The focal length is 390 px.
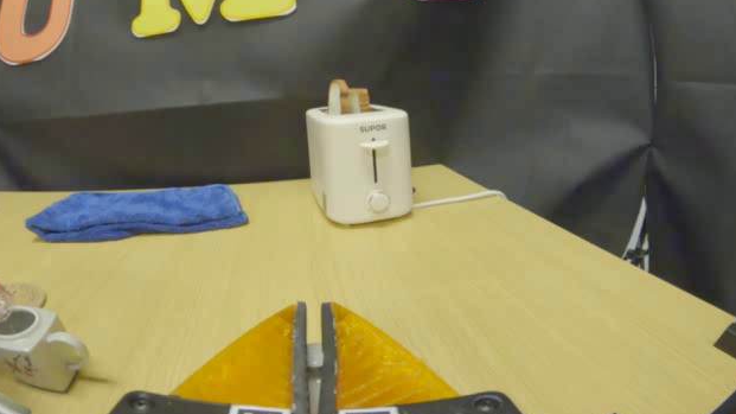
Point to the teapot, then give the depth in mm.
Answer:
(30, 348), 143 mm

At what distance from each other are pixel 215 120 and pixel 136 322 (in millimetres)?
493

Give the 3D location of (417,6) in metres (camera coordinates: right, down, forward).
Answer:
(0.100, -0.390, 0.599)

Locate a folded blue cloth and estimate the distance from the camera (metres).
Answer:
(136, 212), 0.482 metres

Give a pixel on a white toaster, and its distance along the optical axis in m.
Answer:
(360, 161), 0.476 m

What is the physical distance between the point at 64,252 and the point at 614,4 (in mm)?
1038

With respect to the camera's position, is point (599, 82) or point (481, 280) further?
point (599, 82)

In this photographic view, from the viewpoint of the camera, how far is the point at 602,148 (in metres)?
0.669

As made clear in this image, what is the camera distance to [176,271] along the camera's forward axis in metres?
0.377

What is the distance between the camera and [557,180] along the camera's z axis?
2.316 ft

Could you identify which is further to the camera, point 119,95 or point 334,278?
point 119,95

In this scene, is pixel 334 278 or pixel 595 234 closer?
pixel 334 278

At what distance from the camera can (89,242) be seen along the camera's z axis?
42.8cm

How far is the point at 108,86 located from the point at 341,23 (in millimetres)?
480

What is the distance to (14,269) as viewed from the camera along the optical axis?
31.9cm

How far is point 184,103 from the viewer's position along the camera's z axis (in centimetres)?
63.9

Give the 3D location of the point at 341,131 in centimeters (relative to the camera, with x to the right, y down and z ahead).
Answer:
(-3.0, -10.4, 46.1)

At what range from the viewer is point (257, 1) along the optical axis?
58.6cm

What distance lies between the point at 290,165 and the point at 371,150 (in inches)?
11.53

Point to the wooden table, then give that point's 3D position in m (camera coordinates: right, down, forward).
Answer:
[482,294], at (0.102, 0.088, 0.327)

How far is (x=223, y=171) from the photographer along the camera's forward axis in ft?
2.332
